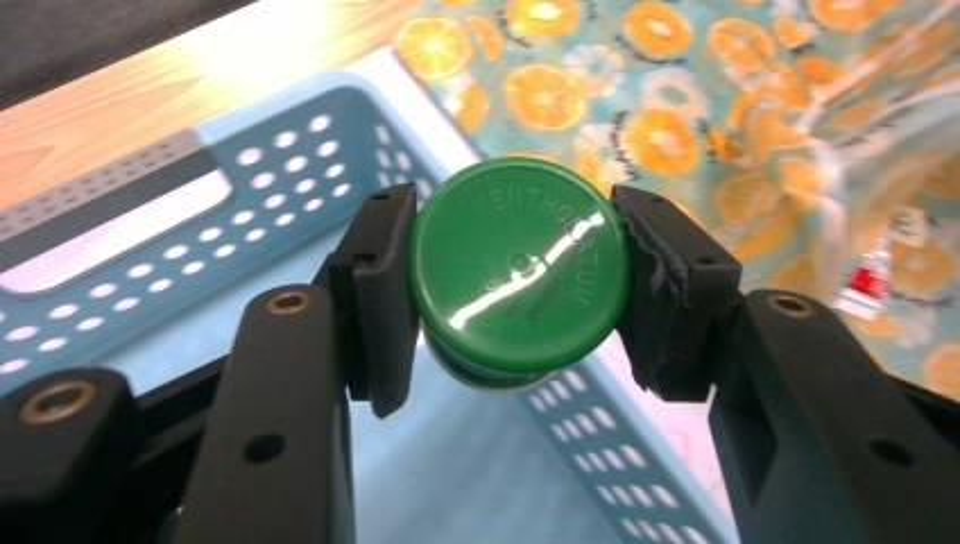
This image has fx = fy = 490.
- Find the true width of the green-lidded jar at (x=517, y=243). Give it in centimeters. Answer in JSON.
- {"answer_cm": 3.8}
